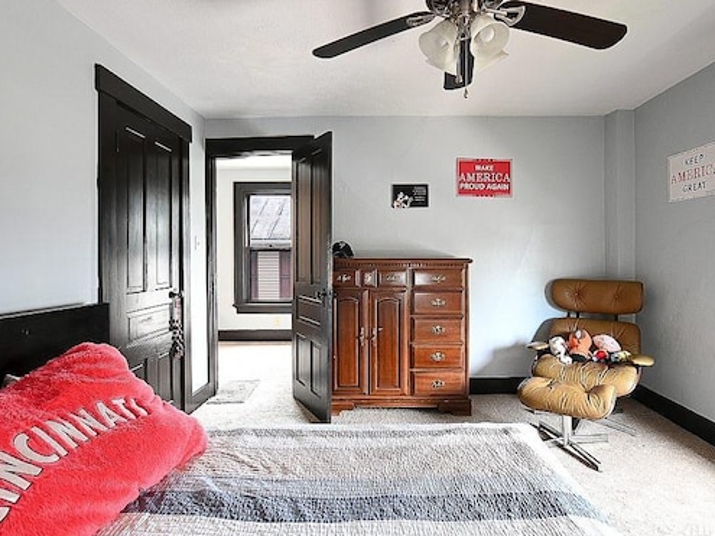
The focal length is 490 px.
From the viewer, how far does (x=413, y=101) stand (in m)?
3.80

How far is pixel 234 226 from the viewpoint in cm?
699

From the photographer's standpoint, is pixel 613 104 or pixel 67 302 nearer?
pixel 67 302

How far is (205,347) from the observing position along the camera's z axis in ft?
13.9

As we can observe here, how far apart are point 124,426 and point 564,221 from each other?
12.6ft

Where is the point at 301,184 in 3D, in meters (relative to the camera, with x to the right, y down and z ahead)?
(-0.45, -0.67, 3.96)

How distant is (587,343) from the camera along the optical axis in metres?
3.48

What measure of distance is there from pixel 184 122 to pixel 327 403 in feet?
7.70

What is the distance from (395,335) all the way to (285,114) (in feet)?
6.80

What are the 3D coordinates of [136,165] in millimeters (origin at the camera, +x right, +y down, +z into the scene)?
(-1328, -621, 3033)

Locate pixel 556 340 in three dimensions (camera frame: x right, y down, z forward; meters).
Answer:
(1.47, 0.53, 3.57)

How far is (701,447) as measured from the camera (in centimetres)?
298

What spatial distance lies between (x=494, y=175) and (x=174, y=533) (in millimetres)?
3750

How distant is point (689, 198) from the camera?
10.6 ft

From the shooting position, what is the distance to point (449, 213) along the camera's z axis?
4.21 m

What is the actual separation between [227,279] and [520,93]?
15.8 feet

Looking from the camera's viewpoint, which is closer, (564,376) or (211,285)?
(564,376)

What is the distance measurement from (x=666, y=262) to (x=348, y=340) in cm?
245

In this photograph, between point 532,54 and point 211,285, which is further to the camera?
point 211,285

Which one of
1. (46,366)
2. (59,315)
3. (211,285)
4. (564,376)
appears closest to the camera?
(46,366)

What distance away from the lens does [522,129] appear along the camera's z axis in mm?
4163

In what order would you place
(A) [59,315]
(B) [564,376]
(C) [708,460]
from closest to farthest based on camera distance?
1. (A) [59,315]
2. (C) [708,460]
3. (B) [564,376]

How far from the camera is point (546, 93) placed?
11.7ft
